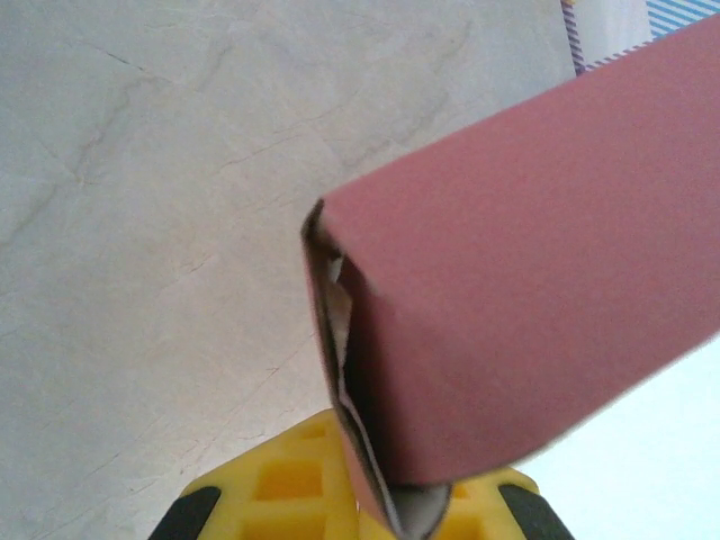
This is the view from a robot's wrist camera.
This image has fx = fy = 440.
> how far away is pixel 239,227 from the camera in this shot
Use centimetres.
26.7
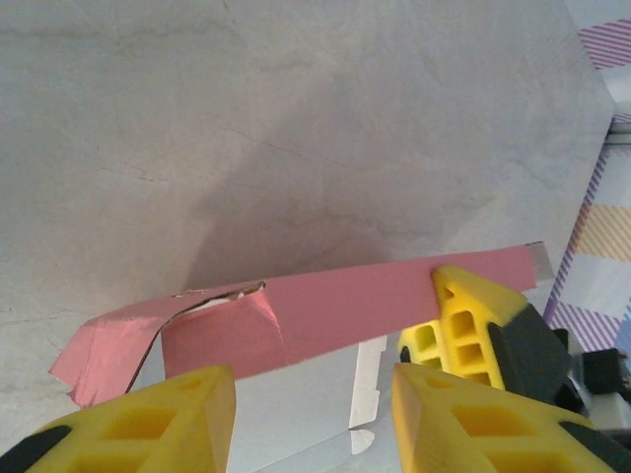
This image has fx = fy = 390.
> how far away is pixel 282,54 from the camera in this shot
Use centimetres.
25.8
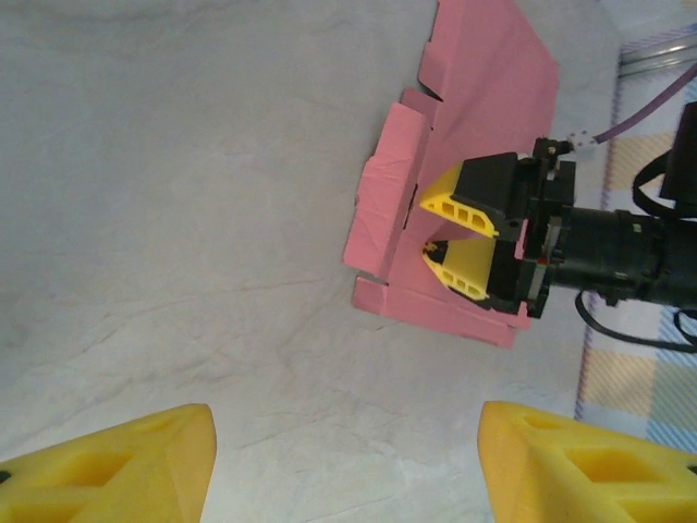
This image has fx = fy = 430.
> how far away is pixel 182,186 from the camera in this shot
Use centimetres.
23.1
